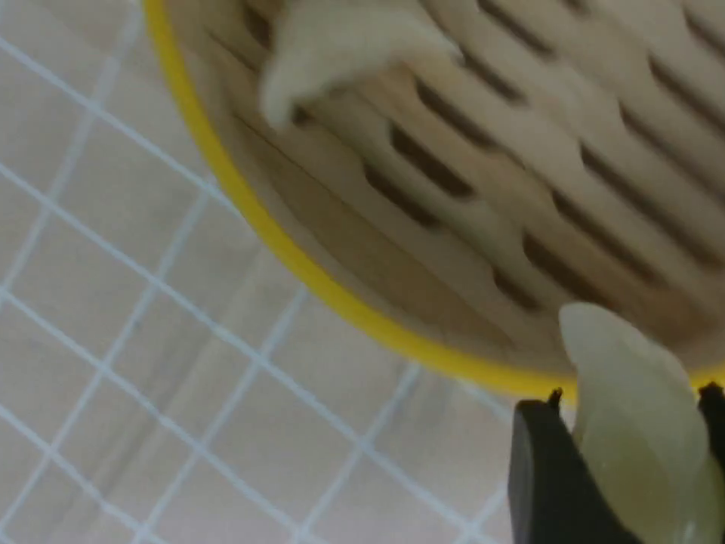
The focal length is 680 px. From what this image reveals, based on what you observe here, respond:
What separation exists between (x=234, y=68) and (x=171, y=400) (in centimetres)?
12.9

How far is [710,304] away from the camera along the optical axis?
0.23 metres

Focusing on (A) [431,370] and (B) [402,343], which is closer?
(B) [402,343]

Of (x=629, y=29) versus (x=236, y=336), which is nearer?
(x=629, y=29)

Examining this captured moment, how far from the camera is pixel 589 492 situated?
0.10m

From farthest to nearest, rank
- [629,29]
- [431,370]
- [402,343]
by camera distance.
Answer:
[431,370] > [629,29] > [402,343]

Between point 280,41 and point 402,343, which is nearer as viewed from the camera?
point 402,343

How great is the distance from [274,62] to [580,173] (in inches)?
4.40

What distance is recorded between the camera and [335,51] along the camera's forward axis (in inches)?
9.18

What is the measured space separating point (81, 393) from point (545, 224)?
0.626 feet

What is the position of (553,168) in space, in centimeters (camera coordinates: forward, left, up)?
(23.9, -6.6, 3.6)

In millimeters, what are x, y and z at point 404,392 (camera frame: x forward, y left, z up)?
(260, -16, -46)

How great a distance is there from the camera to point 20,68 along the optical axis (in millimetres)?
261

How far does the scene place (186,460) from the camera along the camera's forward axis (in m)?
0.27

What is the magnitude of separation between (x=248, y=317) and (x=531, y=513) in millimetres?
184

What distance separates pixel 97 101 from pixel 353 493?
18.0 cm

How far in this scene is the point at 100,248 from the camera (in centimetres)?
26.7

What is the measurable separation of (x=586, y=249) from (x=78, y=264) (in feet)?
0.63

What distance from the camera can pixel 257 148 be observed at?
0.24 metres

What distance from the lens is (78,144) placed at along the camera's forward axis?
10.35 inches

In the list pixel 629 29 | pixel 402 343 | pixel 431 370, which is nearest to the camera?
pixel 402 343

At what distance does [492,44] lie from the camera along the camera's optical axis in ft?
0.77

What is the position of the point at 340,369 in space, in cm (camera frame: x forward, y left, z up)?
(26.1, 0.8, -3.7)
